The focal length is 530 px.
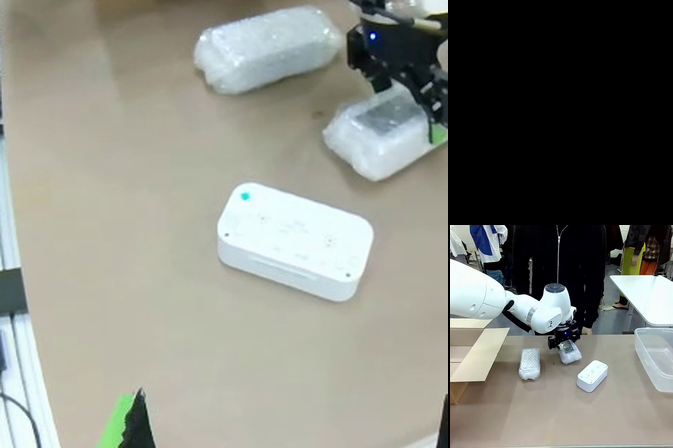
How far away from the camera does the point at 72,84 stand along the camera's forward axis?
0.63 metres

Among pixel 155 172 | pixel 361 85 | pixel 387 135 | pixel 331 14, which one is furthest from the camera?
pixel 331 14

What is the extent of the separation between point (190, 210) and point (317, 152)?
0.504 ft

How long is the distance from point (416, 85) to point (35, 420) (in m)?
0.55

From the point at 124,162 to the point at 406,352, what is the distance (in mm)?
348

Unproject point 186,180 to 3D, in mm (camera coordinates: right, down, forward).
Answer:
(-40, -46, 552)

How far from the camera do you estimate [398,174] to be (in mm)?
552

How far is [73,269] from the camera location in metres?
0.50

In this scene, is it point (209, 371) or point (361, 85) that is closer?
point (209, 371)

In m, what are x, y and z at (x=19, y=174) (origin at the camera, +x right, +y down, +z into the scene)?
(-0.230, -0.057, 0.565)

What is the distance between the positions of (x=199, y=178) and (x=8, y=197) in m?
0.34

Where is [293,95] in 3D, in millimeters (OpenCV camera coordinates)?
(81, -153, 613)

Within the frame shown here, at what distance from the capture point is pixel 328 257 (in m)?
0.45

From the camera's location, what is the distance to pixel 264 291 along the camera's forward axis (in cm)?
48.5

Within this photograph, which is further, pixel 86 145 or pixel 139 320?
pixel 86 145

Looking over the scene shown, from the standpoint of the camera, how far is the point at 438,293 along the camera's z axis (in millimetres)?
477

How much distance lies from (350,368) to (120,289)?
0.732 feet

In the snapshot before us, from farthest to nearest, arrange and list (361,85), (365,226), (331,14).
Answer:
(331,14) > (361,85) > (365,226)

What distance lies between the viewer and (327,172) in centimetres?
55.3

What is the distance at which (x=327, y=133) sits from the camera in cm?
53.6

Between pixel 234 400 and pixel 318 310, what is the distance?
0.372ft

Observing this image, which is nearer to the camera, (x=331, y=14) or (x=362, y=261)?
(x=362, y=261)

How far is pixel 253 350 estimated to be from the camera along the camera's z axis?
1.493 feet
